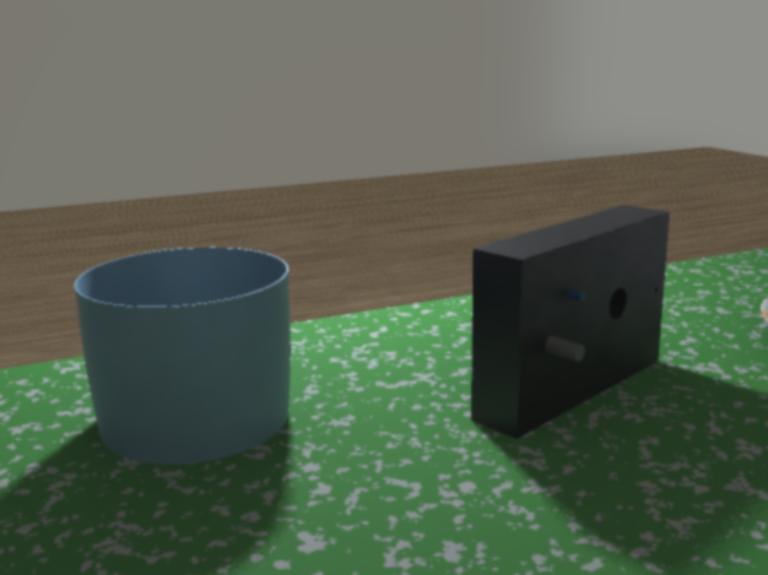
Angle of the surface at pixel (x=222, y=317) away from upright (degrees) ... 0°
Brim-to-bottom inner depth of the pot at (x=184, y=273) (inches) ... 4.2 inches
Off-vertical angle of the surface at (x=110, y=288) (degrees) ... 0°
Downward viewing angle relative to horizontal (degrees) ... 17°
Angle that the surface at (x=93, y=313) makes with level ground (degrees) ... 90°
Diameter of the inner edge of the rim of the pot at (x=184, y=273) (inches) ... 5.6 inches
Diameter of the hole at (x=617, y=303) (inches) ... 1.0 inches
